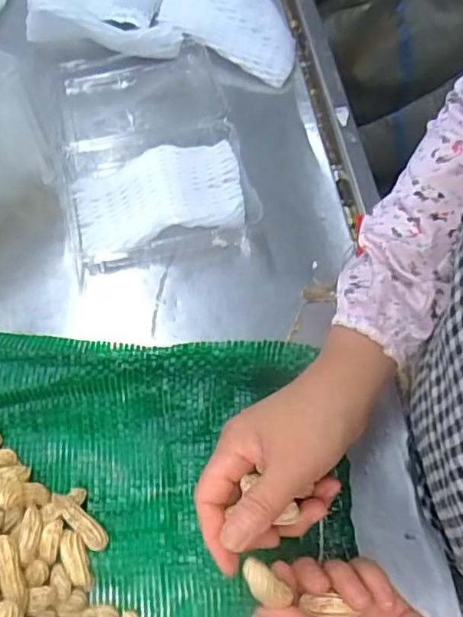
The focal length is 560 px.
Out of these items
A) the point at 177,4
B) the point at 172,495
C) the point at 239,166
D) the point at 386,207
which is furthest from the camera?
the point at 177,4

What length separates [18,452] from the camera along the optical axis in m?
0.417

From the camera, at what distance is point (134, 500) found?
0.409 metres

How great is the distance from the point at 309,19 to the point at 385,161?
572 millimetres

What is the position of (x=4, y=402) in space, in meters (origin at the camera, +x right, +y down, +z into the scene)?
(-0.173, 0.072, 0.411)

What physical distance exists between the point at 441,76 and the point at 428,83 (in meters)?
0.026

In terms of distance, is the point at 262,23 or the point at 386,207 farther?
the point at 262,23

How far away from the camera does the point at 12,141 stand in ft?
1.490

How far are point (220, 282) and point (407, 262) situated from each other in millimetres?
193

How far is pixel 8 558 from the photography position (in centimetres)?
35.1

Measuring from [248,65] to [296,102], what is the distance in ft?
0.221

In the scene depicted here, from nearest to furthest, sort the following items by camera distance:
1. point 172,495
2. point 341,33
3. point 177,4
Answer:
point 172,495
point 177,4
point 341,33

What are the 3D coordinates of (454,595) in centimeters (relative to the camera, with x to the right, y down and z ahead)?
(15.0, 19.6, 40.0)

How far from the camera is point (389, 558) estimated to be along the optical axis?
411 mm

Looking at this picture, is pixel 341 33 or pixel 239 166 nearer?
pixel 239 166

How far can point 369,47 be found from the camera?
893 millimetres

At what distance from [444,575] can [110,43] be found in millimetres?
571

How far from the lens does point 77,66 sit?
0.587m

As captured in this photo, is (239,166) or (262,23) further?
(262,23)

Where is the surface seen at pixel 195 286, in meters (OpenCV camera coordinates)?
(-0.033, -0.019, 0.495)

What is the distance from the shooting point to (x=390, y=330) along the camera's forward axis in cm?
34.4

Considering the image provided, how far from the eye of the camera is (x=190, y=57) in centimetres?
59.7

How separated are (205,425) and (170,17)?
0.439m
